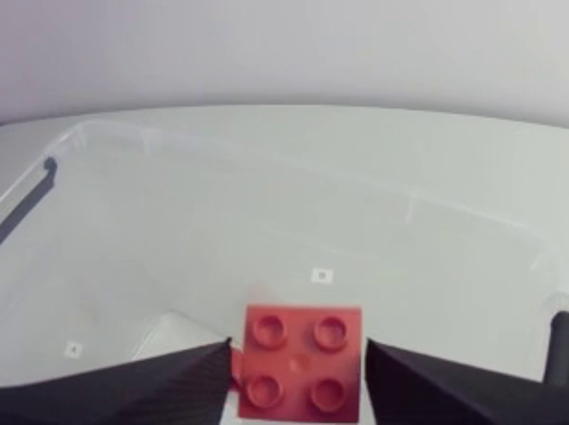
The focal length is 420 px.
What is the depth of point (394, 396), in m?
0.098
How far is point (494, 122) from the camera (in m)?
0.488
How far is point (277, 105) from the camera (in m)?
0.543
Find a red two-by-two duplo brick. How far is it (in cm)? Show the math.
Pixel: (302, 339)
Endpoints: (241, 363), (359, 365)
Span in the image = √((359 − 241)² + (365 − 363)²) = 118 px
Physical span ≈ 3.5 cm
Depth = focal length × physical span ÷ span in the image = 420 × 3.5 ÷ 118 = 12.5 cm
